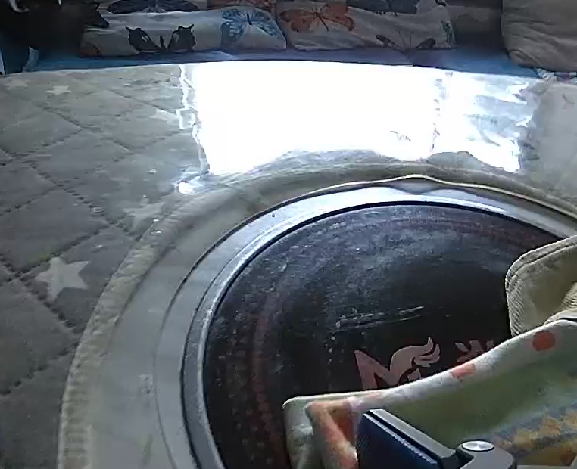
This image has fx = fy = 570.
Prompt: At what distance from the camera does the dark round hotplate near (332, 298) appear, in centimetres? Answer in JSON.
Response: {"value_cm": 23.8}

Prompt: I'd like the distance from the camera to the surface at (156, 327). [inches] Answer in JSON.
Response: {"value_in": 8.4}

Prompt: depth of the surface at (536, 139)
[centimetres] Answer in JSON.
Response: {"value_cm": 39.5}

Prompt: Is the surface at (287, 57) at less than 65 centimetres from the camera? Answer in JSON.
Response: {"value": false}

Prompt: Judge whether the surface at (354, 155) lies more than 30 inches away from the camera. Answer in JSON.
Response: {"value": false}

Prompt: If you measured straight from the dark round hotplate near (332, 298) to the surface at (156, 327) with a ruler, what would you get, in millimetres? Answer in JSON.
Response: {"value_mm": 75}

